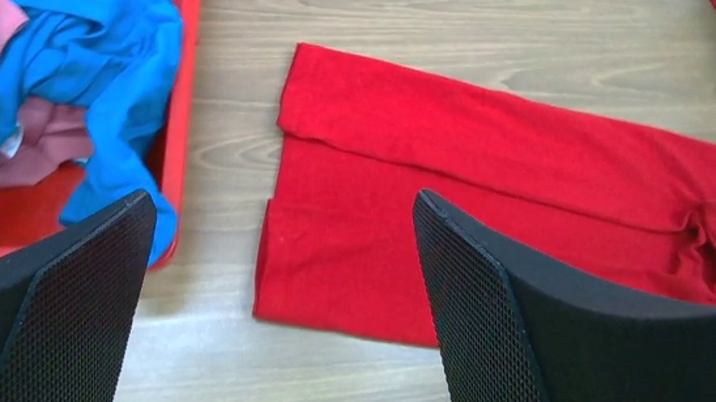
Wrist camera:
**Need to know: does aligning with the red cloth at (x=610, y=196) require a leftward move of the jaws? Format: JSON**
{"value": false}

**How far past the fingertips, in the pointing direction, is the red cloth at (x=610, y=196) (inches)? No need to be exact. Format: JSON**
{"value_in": 7}

